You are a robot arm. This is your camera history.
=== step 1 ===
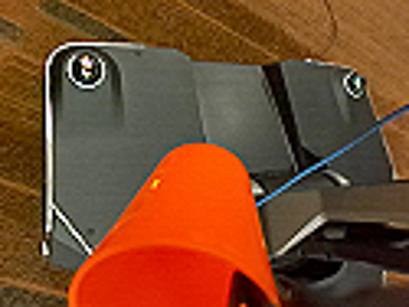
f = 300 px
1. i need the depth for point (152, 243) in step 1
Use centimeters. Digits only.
8.9
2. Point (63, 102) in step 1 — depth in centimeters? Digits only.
42.0
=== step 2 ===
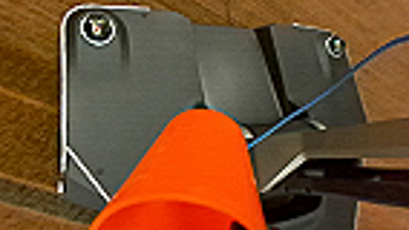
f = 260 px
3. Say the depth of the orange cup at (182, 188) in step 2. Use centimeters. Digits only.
9.4
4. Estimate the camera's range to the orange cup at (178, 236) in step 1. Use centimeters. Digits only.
9.2
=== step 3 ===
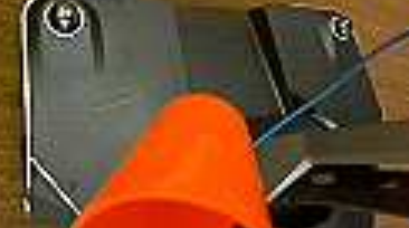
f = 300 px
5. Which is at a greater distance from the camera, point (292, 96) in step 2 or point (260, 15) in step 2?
point (260, 15) in step 2
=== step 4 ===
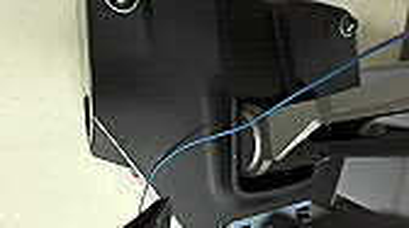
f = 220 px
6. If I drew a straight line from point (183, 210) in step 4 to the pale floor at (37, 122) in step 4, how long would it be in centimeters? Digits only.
47.9
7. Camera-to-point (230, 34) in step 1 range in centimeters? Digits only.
91.2
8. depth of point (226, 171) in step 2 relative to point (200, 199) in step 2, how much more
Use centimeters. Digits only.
2.4
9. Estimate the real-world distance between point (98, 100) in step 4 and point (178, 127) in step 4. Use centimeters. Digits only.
13.6
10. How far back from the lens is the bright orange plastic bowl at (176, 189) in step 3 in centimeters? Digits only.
8.9
